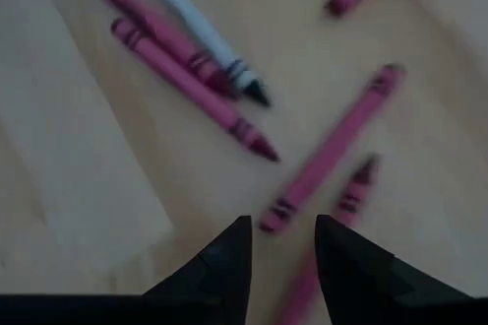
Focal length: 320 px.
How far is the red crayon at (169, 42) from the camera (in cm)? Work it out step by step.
Actual size ≈ 1.0 cm
Opposite edges: (164, 49), (179, 31)
Size in pixels = sqrt((179 - 164)^2 + (49 - 31)^2) = 23 px
Depth = focal length * actual size / size in pixels = 320 * 1.0 / 23 = 13.9 cm
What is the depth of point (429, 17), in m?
0.132
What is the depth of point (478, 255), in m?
0.121
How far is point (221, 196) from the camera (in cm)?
13.1
